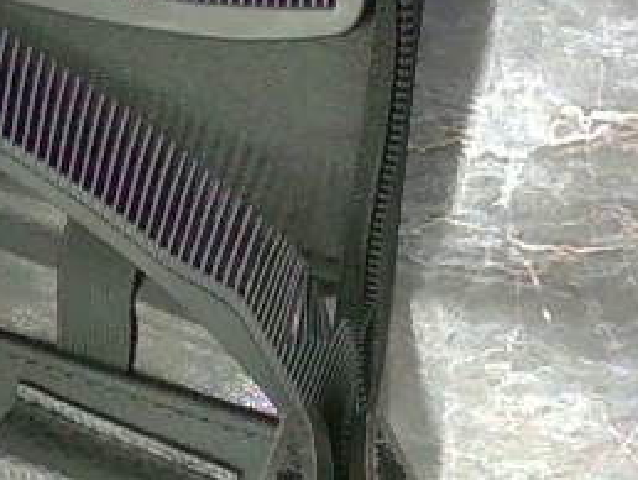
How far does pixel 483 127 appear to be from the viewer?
15.6 cm

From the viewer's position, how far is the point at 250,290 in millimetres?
165

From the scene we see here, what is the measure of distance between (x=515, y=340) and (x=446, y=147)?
0.036 metres

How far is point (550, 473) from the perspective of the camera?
0.570 feet

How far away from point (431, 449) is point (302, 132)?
0.066 metres

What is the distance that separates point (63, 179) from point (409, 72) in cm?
7.0

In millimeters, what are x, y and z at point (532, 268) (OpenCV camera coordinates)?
(36, 5, 161)

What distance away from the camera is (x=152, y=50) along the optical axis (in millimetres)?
167

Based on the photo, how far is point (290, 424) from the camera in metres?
0.140

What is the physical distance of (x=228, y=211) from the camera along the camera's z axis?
0.559 feet

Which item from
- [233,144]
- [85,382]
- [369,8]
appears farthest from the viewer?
[85,382]

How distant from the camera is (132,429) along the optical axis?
0.639 ft

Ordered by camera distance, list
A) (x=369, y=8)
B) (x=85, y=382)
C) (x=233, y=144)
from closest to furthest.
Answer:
1. (x=369, y=8)
2. (x=233, y=144)
3. (x=85, y=382)

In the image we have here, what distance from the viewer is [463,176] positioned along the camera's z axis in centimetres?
16.0

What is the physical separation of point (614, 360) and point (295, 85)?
0.230 ft

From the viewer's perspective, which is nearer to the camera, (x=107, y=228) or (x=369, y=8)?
(x=369, y=8)

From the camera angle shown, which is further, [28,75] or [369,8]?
[28,75]

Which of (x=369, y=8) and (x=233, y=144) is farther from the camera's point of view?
(x=233, y=144)

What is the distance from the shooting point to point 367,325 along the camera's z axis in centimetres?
16.4

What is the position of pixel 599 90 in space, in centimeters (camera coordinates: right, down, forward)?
(4.2, -2.2, 14.6)

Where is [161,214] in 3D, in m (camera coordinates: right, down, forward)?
(-0.027, -0.004, 0.173)

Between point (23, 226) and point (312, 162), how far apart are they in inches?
2.64
